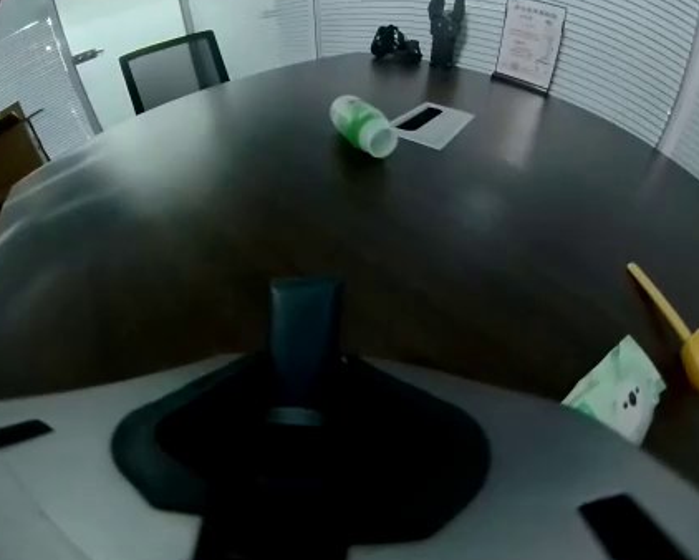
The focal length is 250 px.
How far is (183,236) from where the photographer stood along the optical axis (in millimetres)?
157

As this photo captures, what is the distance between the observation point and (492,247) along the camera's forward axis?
6.61 inches

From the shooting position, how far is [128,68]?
20.82 inches

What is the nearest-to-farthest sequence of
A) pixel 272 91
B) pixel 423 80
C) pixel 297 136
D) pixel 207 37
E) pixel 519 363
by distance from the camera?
pixel 519 363 < pixel 297 136 < pixel 272 91 < pixel 423 80 < pixel 207 37

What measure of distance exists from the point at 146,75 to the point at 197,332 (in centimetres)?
122.5

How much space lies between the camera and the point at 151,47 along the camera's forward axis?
1.795 feet

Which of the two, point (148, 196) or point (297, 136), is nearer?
point (148, 196)

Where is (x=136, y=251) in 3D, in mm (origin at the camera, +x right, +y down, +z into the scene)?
(-158, -16, 145)

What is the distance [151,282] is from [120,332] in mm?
38

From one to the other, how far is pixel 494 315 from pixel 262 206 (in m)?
0.174

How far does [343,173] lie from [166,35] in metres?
2.201

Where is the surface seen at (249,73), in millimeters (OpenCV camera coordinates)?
(-565, -1236, 1102)

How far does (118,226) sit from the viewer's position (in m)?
0.157

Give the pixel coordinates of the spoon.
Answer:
(684, 333)

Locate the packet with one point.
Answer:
[618, 386]

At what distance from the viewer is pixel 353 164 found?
8.63 inches

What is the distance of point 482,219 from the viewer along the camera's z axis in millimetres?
184

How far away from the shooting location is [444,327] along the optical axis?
0.440 ft
